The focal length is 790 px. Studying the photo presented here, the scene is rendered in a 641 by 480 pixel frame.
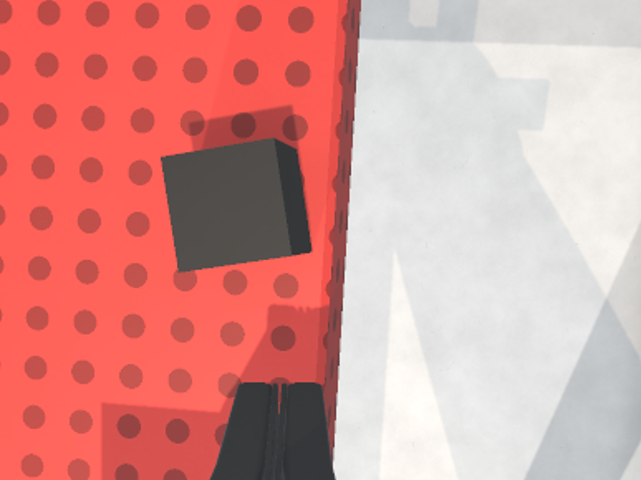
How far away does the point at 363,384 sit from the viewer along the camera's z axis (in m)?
0.96

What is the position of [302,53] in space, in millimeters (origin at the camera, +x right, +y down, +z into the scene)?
(-4, -45, 194)

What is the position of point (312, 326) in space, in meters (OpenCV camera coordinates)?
(-0.002, 0.022, 0.195)

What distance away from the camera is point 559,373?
0.92 meters

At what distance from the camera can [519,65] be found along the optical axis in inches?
36.28

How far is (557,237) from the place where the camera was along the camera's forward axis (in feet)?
3.01

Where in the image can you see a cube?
[236, 204]

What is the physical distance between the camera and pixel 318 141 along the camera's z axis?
194mm

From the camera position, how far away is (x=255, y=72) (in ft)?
0.64

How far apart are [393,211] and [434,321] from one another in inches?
5.58

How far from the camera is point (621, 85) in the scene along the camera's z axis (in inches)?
35.56

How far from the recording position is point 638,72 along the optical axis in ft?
2.95
